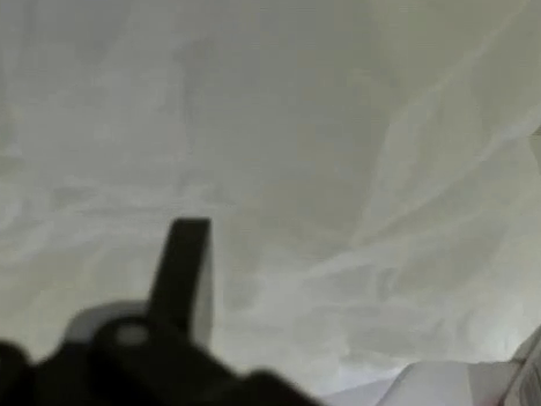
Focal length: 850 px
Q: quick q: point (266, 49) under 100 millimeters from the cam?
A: nope
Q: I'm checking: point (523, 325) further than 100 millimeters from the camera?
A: yep
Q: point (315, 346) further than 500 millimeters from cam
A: nope
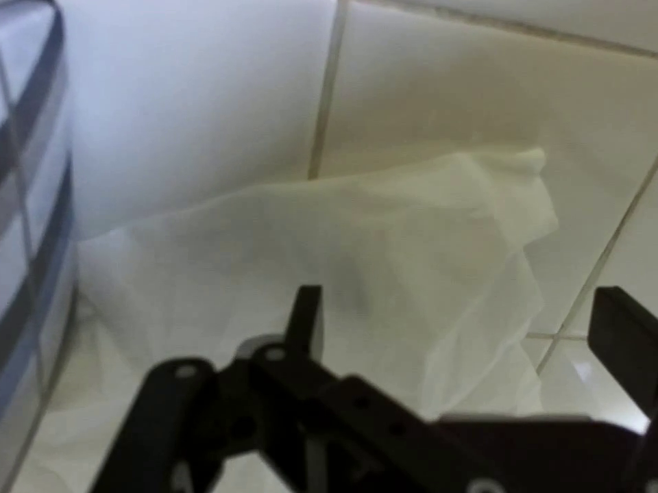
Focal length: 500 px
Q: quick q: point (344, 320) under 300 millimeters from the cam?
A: yep
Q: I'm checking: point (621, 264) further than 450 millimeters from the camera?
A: nope
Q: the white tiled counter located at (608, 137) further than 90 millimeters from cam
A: yep
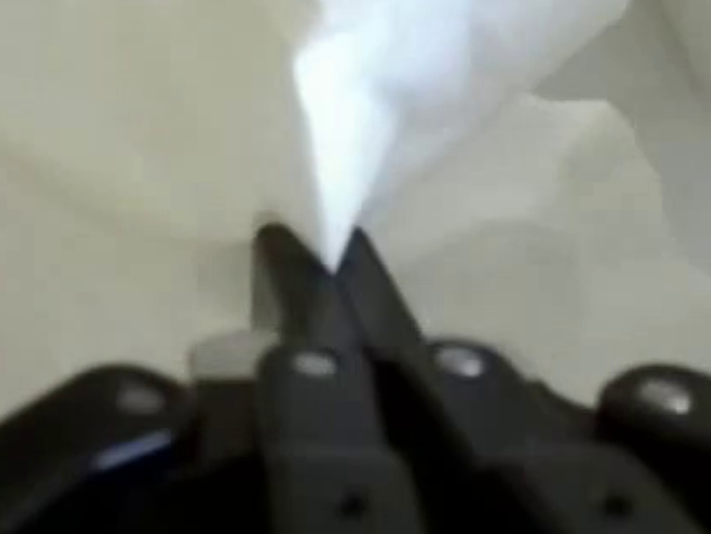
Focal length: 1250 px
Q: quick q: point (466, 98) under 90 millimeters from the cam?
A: nope
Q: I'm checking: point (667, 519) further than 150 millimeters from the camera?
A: nope
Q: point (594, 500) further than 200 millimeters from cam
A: nope
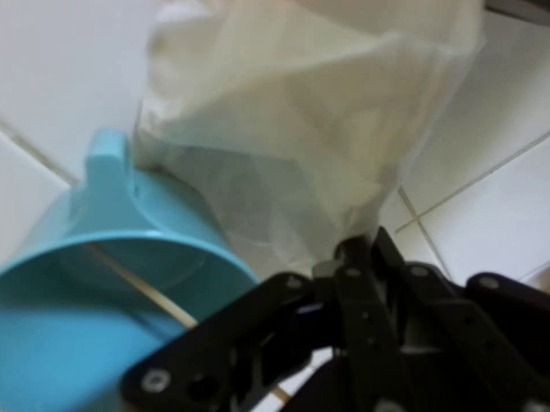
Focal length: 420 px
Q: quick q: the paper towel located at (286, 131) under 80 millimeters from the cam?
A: nope
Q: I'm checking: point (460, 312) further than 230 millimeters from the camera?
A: nope
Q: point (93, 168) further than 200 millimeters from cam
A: nope
